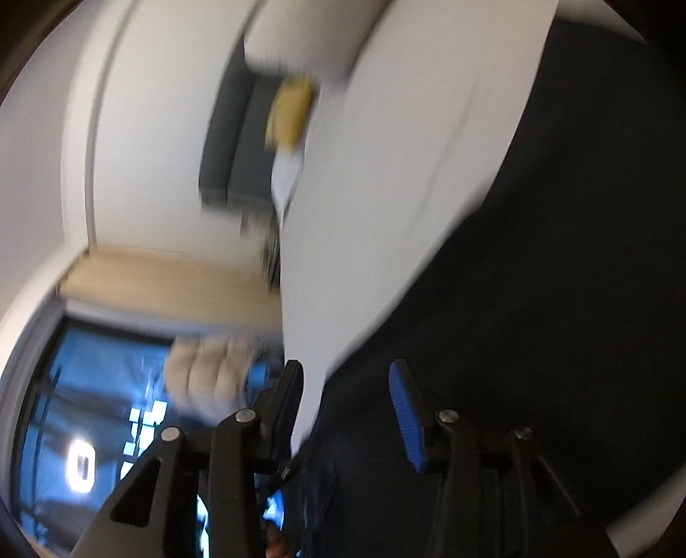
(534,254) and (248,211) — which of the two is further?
(248,211)

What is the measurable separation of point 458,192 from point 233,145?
1814 mm

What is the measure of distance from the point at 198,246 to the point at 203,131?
962 mm

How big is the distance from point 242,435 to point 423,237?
185 millimetres

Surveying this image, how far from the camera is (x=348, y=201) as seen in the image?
1.240ft

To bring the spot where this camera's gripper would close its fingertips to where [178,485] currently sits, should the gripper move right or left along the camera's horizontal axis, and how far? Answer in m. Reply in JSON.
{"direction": "left", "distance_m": 0.045}

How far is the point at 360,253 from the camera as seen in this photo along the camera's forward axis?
0.32m

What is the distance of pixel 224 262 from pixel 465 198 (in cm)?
229.5

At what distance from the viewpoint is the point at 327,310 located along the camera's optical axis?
395mm

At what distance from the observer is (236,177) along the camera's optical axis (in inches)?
63.58

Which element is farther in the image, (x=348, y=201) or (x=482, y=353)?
(x=348, y=201)

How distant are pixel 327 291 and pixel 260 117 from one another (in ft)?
5.29

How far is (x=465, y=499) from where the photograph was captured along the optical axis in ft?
0.14

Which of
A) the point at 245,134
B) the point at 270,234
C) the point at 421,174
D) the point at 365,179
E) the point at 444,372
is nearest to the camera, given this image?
the point at 444,372

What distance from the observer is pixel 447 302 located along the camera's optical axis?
0.531 ft

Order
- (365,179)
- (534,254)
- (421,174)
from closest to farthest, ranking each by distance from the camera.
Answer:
(534,254)
(421,174)
(365,179)

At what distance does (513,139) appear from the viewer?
0.12 meters

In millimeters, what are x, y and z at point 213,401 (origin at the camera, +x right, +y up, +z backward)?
(-671, -540, -1163)

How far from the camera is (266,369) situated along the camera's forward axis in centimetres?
142.6

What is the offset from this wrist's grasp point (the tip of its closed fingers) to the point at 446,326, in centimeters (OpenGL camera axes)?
(6.4, 1.7, -3.1)

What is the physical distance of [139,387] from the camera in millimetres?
1910

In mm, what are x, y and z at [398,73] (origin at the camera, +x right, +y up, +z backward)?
(78, 318, -273)

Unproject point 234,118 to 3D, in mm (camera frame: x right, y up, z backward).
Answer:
(-725, 1175, -1354)

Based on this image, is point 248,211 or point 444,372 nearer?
point 444,372

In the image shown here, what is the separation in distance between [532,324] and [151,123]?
2.23m

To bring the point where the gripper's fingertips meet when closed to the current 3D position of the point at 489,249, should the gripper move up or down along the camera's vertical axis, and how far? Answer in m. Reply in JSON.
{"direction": "up", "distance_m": 0.064}

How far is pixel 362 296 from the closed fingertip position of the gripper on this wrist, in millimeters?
167
